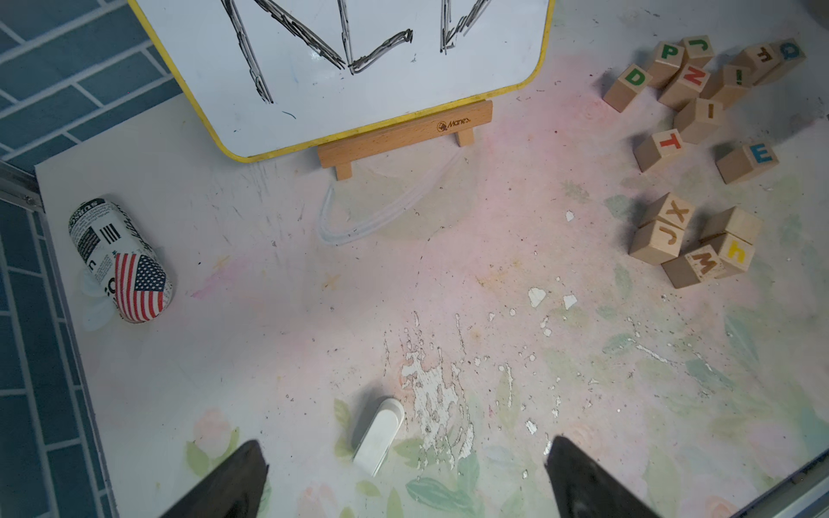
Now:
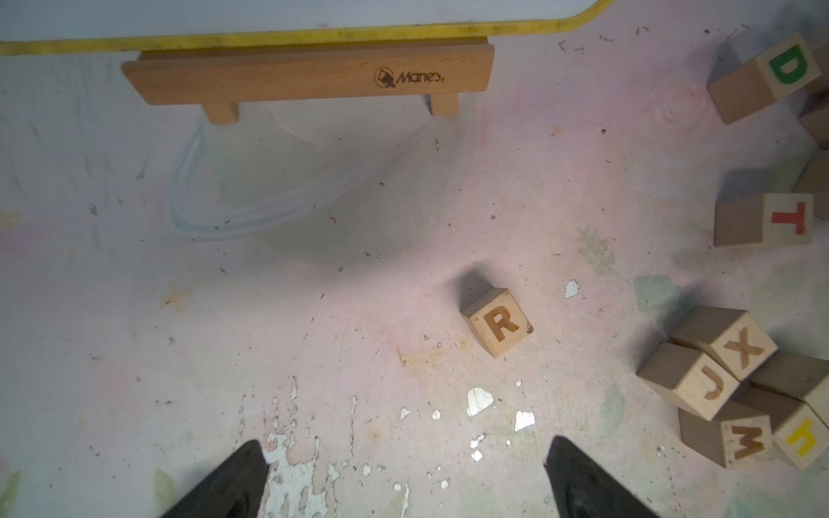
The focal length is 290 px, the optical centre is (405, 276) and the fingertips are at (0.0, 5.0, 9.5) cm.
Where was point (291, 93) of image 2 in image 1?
[395, 145]
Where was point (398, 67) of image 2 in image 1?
[448, 119]
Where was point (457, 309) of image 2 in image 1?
[505, 244]
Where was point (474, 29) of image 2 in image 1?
[478, 97]
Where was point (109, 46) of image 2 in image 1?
[307, 144]
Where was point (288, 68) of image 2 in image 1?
[393, 134]
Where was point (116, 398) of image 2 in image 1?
[300, 356]
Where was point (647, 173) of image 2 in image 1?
[588, 146]
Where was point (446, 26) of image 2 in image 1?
[464, 99]
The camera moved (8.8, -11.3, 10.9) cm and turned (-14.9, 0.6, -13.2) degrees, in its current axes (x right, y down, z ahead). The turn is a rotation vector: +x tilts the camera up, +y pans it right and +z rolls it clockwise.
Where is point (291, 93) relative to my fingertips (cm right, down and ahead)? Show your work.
Same point in image 1: (395, 145)
Lens distortion: small
Without the rotation = (395, 145) rotated by (14.9, -0.6, 13.2) degrees = (435, 41)
Parallax in x = 435 − 291 = 144 px
Pixels from centre = 435 − 405 = 30 px
Depth = (focal length × move right − pixels from centre × move ahead) ÷ parallax = (290 × 8.8 − 30 × 10.9) ÷ 144 = (2552 − 327) ÷ 144 = 2225 ÷ 144 = 15.5 cm
Right of the camera ≈ -6.0 cm
Down from the camera ≈ -9.2 cm
From the fingertips = (right, down, depth) − fingertips = (-6.0, -9.2, 15.5) − (0.0, 5.0, 9.5) = (-6.0, -14.2, 6.0) cm
Between the fingers? no
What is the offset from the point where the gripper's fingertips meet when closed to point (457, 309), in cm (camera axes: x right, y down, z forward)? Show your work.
Same point in image 1: (505, 244)
Lens distortion: small
Without the rotation = (505, 244) rotated by (14.9, -0.6, 13.2) degrees = (521, 190)
Parallax in y = 190 − 309 = -119 px
Pixels from centre = 190 − 276 = -86 px
Depth = (focal length × move down − pixels from centre × move ahead) ÷ parallax = (290 × (-11.3) − (-86) × 10.9) ÷ (-119) = (-3277 − (-937.4)) ÷ (-119) = -2339.6 ÷ (-119) = 19.7 cm
Right of the camera = (x − centre x) × depth ÷ focal length = (457 − 405) × 19.7 ÷ 290 = 3.5 cm
Down from the camera = (y − centre y) × depth ÷ focal length = (309 − 276) × 19.7 ÷ 290 = 2.2 cm
From the fingertips = (right, down, depth) − fingertips = (3.5, 2.2, 19.7) − (0.0, 5.0, 9.5) = (3.5, -2.8, 10.2) cm
Between the fingers? no
